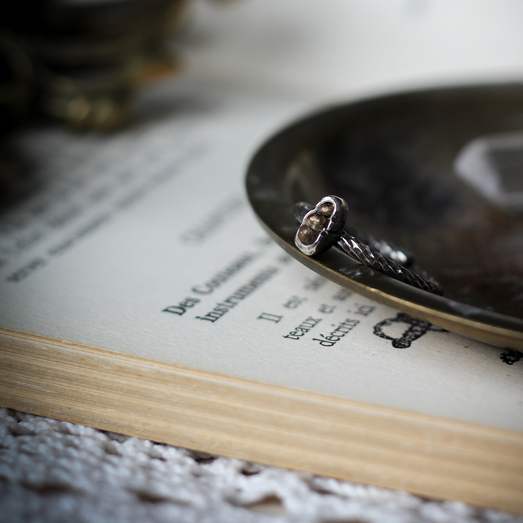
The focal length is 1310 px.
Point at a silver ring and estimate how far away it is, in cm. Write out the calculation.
Location: (362, 252)
Endpoints: (293, 210), (440, 290)
Span in the image = sqrt((440 - 293)**2 + (290 - 210)**2) = 167 px
Actual span ~ 2.1 cm
Depth = focal length * actual span / span in the image = 1310 * 2.1 / 167 = 16.5 cm
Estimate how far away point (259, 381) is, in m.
0.161
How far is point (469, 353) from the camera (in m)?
0.167
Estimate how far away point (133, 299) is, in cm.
18.1
